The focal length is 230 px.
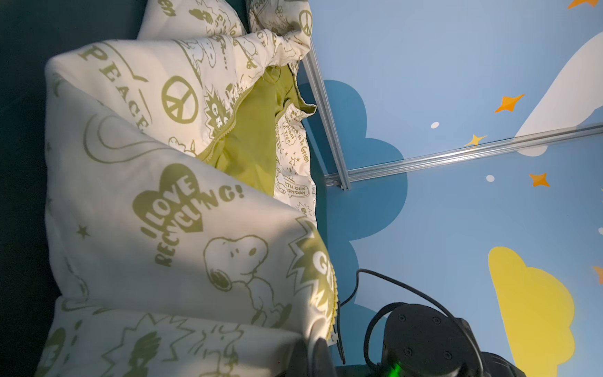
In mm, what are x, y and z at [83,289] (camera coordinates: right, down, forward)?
(-115, 50, 121)

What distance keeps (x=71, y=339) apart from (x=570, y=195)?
108.3cm

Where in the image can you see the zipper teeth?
(335, 311)

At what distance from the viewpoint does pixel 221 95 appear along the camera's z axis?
236mm

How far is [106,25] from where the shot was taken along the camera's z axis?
18.9 cm

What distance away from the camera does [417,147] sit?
2.749 ft

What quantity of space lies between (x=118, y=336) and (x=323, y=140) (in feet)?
2.467

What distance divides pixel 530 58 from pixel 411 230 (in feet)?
1.659

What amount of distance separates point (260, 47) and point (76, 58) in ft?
0.728

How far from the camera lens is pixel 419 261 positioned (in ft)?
2.419

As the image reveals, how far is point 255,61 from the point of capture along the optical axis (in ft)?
1.022

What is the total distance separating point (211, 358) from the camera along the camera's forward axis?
0.091 meters

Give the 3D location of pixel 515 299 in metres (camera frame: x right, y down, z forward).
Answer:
(0.612, 0.295, 0.610)

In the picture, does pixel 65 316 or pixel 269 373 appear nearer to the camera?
pixel 269 373

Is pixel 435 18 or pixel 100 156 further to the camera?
pixel 435 18

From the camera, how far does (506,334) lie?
58.3 centimetres

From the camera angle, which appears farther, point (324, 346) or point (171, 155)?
point (171, 155)

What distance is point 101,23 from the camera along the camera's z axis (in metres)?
0.186
